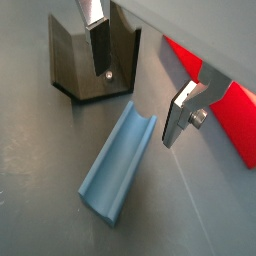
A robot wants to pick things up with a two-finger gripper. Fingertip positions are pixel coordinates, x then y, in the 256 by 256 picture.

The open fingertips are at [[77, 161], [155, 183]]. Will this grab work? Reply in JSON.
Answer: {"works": true}

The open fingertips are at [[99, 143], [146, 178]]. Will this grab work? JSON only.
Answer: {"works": true}

